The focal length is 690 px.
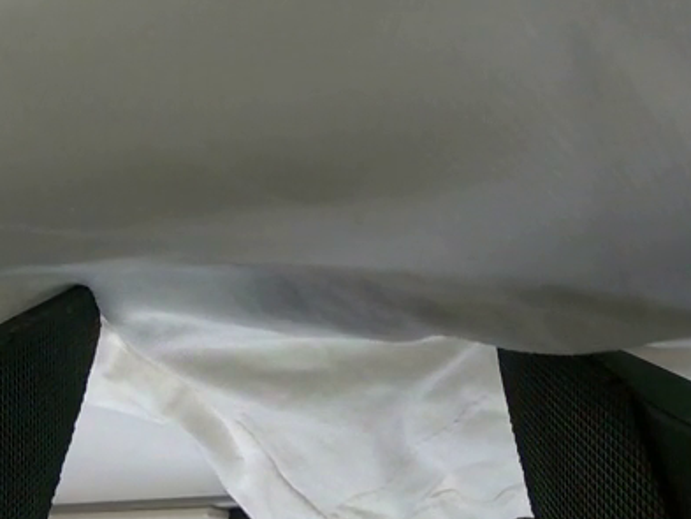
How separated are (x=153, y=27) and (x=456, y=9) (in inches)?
1.24

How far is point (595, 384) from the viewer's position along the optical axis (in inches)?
3.76

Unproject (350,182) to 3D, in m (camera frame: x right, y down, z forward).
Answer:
(0.001, -0.010, 0.090)

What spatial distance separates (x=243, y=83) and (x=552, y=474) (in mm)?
78

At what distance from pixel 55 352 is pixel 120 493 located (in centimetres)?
34.6

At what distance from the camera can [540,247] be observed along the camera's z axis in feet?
0.328

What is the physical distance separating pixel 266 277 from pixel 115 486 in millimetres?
344

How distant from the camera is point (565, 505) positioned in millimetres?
107

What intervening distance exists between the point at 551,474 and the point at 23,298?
0.095 meters

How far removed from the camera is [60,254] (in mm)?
110

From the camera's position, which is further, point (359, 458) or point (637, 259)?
point (359, 458)

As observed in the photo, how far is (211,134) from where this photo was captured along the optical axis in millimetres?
85

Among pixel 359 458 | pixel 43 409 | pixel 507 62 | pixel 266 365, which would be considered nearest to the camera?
pixel 507 62

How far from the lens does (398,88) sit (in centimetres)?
7.6

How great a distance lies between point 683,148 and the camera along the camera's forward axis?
0.082 metres

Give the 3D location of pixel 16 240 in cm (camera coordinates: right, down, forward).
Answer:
(-5.2, -0.3, 10.7)

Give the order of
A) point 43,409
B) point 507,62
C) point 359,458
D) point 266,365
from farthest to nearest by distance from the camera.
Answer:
point 359,458
point 266,365
point 43,409
point 507,62

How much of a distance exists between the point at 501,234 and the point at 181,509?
1.302 ft

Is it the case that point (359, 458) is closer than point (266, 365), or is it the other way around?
point (266, 365)

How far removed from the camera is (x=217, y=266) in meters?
0.110

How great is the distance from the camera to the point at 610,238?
96mm

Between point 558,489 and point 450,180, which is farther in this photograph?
point 558,489

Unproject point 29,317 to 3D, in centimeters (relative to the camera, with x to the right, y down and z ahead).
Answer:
(-5.4, 1.0, 11.7)
